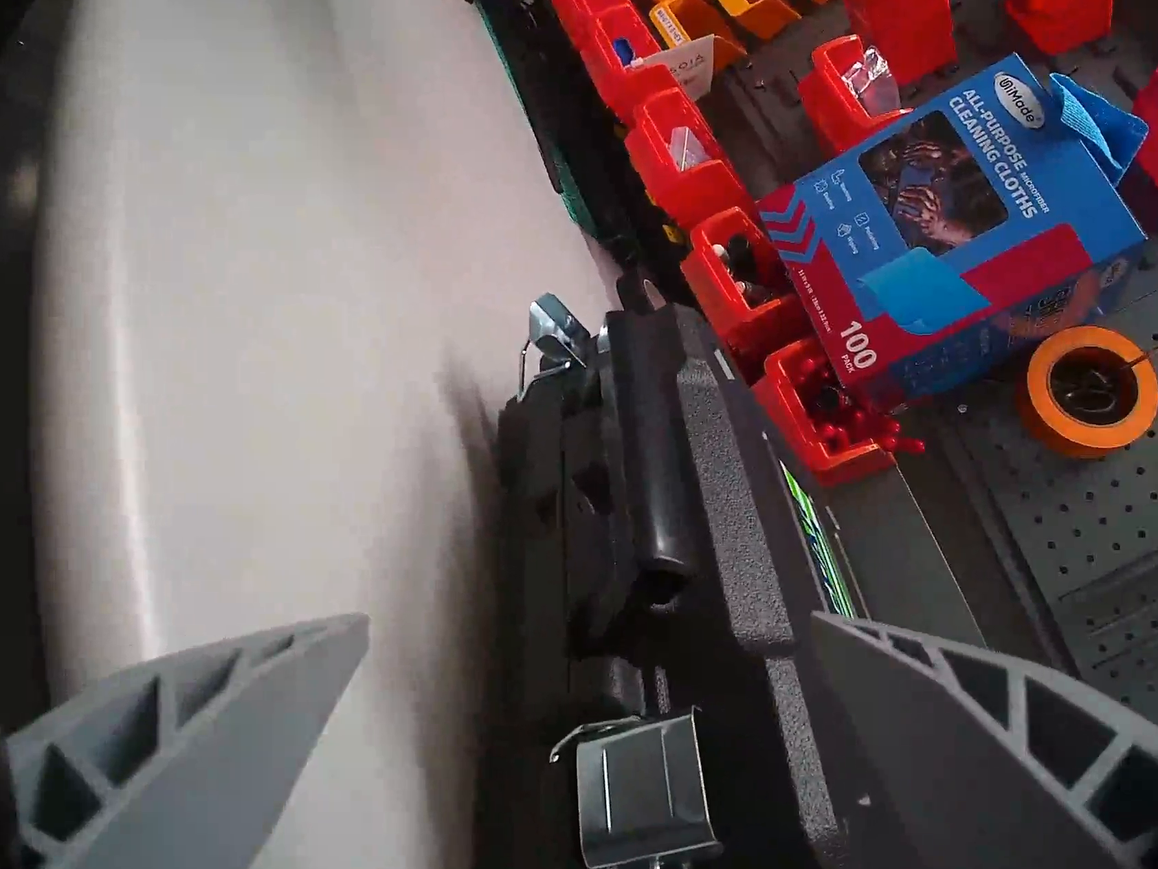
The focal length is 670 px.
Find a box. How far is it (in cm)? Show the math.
Pixel: (966, 233)
Endpoints: (809, 317), (1097, 162)
Apparent size = sqrt((1097 - 809)**2 + (317 - 162)**2) = 327 px
Real size ~ 23.6 cm
Depth = focal length * real size / apparent size = 670 * 23.6 / 327 = 48.4 cm
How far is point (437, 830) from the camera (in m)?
0.190
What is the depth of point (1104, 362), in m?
0.545
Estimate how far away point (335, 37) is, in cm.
39.1
